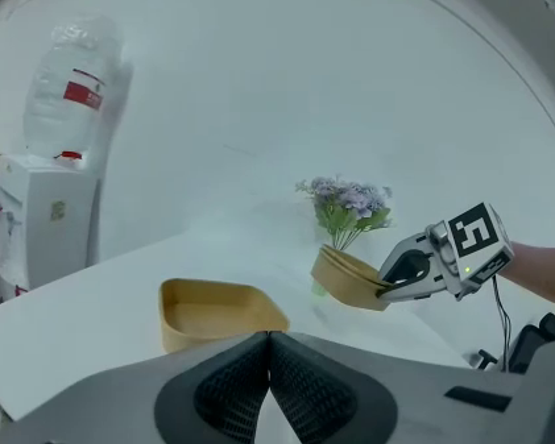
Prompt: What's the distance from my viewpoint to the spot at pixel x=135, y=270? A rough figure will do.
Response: Roughly 29 cm

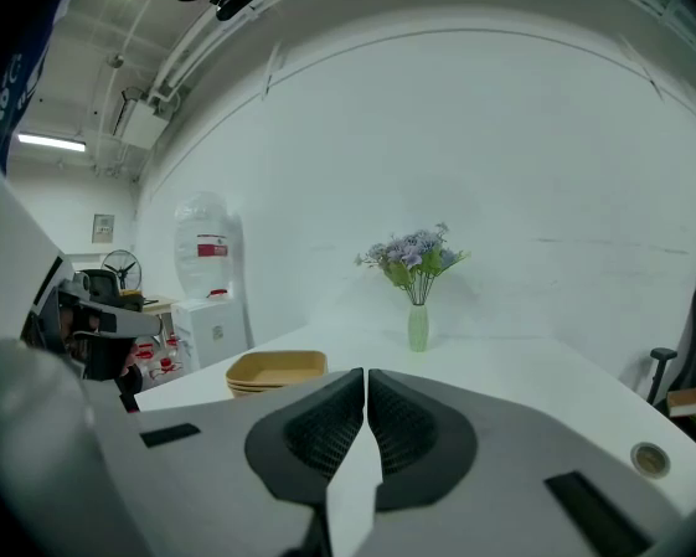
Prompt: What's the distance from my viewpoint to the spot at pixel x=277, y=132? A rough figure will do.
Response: Roughly 81 cm

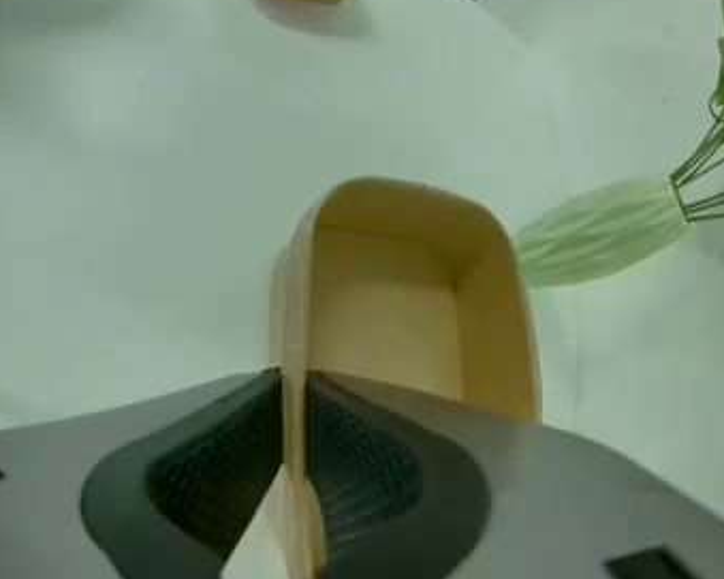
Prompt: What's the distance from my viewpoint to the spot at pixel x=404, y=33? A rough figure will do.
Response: Roughly 26 cm

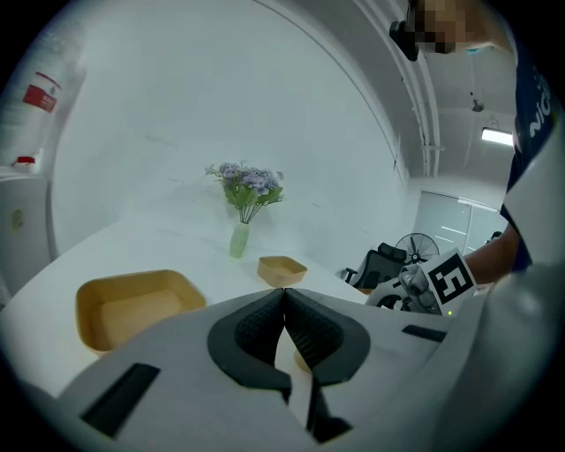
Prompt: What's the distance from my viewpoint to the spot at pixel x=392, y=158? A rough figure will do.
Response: Roughly 138 cm

